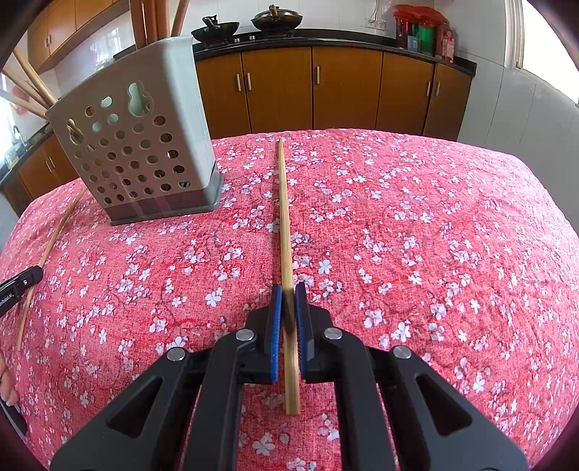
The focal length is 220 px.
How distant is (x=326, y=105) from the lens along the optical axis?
1.159 metres

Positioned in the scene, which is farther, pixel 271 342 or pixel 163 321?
pixel 163 321

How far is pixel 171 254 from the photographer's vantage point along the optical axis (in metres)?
0.154

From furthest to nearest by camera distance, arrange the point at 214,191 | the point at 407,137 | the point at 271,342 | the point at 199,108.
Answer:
the point at 407,137 → the point at 214,191 → the point at 199,108 → the point at 271,342

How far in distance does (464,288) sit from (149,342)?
0.706ft

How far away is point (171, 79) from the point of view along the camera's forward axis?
97 mm

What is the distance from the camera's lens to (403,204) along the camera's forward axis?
180mm

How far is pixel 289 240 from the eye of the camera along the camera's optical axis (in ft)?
0.504

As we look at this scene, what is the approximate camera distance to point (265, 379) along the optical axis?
0.212ft

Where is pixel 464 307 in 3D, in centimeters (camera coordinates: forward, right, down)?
(11.2, 12.0, 4.9)

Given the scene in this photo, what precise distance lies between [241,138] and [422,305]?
27.5 centimetres

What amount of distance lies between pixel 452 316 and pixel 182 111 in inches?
8.67

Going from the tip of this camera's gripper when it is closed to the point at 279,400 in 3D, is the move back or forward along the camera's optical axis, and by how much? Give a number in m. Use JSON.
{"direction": "back", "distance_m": 0.038}

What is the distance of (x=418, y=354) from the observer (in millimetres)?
99

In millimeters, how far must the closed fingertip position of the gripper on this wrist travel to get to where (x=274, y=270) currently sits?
22

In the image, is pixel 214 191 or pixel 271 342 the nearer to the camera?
pixel 271 342

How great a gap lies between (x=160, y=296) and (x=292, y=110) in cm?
131.2

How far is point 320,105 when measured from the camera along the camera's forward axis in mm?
1161

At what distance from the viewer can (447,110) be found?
1.098m

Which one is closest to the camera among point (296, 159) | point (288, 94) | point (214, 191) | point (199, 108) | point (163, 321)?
point (163, 321)

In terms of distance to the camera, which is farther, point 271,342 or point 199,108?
point 199,108

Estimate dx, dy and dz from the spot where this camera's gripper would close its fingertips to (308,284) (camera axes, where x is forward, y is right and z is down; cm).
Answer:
(0.7, 1.1, -0.7)

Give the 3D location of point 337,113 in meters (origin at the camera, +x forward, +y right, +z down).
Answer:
(1.197, 0.295, -0.745)

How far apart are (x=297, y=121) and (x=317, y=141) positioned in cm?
113.5

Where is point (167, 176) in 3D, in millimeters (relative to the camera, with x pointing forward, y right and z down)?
(154, -96, -47)

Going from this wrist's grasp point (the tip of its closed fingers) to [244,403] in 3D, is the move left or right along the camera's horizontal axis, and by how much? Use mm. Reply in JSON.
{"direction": "left", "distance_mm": 24}

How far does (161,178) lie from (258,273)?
0.360 ft
